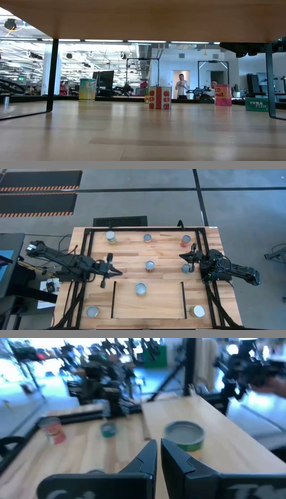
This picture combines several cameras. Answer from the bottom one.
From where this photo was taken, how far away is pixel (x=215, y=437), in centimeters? approximately 30.5 centimeters
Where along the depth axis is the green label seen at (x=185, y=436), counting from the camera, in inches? approximately 8.9 inches
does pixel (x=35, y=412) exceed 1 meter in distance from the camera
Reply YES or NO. YES
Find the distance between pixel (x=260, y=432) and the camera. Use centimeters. approximately 164.8 centimeters
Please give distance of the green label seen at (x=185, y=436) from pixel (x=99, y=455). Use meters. approximately 0.358 meters
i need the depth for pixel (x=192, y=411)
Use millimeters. approximately 406 millimeters
